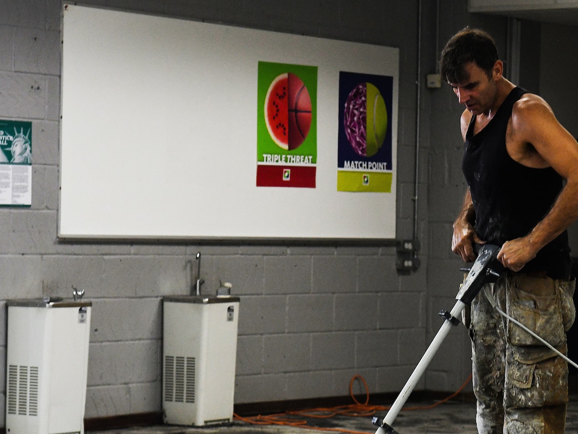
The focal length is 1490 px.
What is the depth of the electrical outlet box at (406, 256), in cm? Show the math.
Opposite edges: (408, 239), (408, 274)
Actual size ≈ 24.3 cm
Size in pixels = 274 - 239 = 35 px
Distance = focal length × actual size / size in pixels = 1490 × 24.3 / 35 = 1034.5 cm
